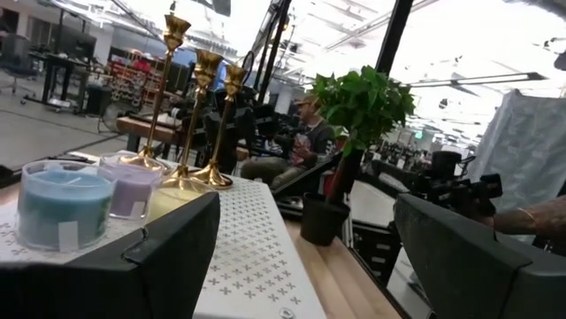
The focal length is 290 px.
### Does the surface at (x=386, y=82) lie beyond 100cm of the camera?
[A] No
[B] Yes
[A] No

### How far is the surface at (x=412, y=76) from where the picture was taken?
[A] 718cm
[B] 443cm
[B] 443cm

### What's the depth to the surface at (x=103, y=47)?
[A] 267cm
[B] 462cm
[B] 462cm

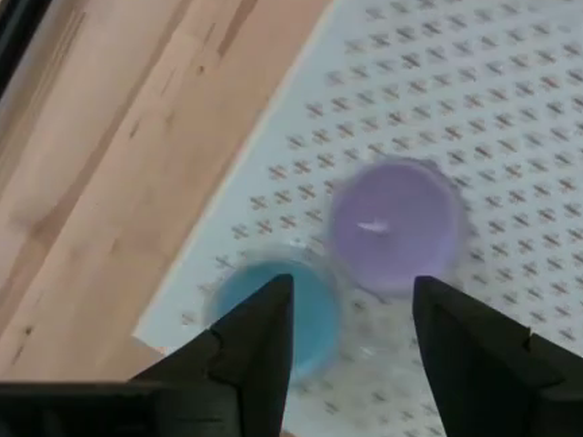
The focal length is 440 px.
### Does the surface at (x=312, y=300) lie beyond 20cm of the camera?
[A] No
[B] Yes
[A] No

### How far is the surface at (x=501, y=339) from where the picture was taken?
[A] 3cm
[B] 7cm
[B] 7cm

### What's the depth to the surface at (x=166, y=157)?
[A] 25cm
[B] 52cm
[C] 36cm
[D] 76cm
[C] 36cm

